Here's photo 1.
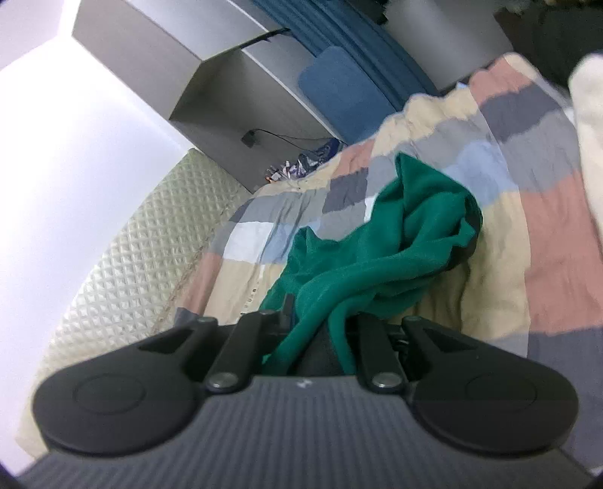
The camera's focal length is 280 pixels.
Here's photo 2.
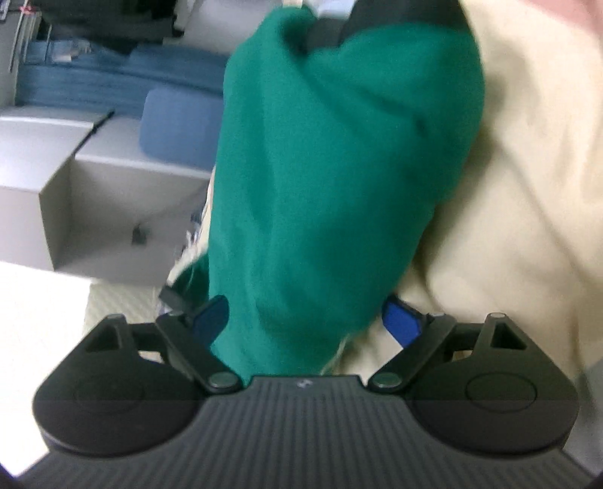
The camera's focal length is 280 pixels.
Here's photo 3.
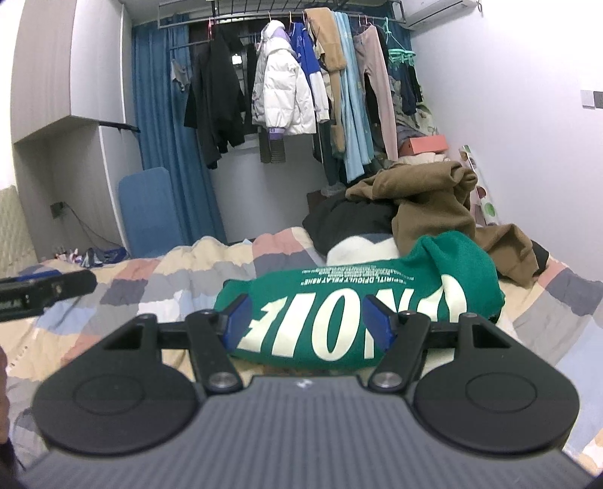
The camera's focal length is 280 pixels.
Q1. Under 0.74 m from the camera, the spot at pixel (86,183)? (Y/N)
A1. N

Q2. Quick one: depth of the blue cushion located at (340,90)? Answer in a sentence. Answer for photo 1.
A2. In camera coordinates, the blue cushion located at (340,90) has a depth of 1.43 m.

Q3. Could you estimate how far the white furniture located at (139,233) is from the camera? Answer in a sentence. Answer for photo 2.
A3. The distance between the lens and the white furniture located at (139,233) is 1.41 m.

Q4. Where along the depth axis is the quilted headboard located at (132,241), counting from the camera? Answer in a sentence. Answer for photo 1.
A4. The camera's distance to the quilted headboard located at (132,241) comes out to 1.04 m.

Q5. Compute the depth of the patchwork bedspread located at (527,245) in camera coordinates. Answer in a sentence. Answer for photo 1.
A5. The z-distance from the camera to the patchwork bedspread located at (527,245) is 0.29 m.

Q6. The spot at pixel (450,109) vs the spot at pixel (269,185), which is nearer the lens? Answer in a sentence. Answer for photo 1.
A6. Out of the spot at pixel (450,109) and the spot at pixel (269,185), closest to the camera is the spot at pixel (450,109).

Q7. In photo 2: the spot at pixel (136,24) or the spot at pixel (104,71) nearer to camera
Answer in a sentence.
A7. Of the spot at pixel (136,24) and the spot at pixel (104,71), the camera is closer to the spot at pixel (136,24).

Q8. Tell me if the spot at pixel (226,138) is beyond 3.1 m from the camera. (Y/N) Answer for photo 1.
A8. N

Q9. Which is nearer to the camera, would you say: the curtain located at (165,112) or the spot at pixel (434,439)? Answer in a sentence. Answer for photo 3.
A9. Of the curtain located at (165,112) and the spot at pixel (434,439), the camera is closer to the spot at pixel (434,439).

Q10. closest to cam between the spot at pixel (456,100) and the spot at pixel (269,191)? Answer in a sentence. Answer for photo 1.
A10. Between the spot at pixel (269,191) and the spot at pixel (456,100), the nearer to the camera turns out to be the spot at pixel (456,100).

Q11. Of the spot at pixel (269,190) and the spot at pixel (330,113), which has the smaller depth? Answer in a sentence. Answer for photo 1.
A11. When the spot at pixel (269,190) and the spot at pixel (330,113) are compared by distance to the camera, the closer is the spot at pixel (269,190).

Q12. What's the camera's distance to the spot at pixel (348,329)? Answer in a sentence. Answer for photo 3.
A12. The spot at pixel (348,329) appears at a camera distance of 0.36 m.

